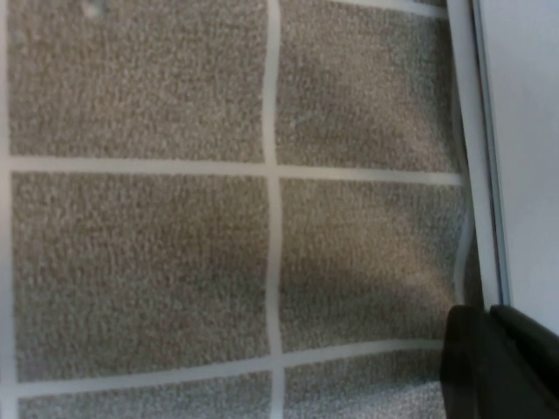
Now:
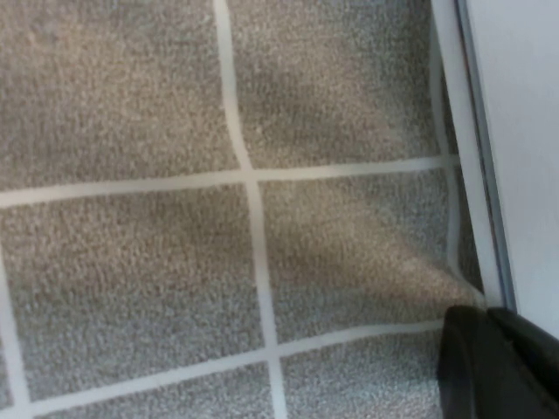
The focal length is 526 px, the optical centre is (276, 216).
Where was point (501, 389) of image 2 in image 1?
on the gripper
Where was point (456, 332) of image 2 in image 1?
on the gripper
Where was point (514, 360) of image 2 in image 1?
on the gripper
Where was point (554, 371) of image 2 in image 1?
on the gripper
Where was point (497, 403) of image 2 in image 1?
on the gripper
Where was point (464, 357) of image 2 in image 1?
on the gripper
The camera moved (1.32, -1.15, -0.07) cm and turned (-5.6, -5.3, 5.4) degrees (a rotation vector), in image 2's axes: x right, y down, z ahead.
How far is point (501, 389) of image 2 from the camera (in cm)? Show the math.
In image 1: it moves with the camera, so can't triangulate
Estimated depth ≈ 7.9 cm
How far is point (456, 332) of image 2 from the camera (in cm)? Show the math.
In image 1: it moves with the camera, so can't triangulate
Estimated depth ≈ 10.3 cm
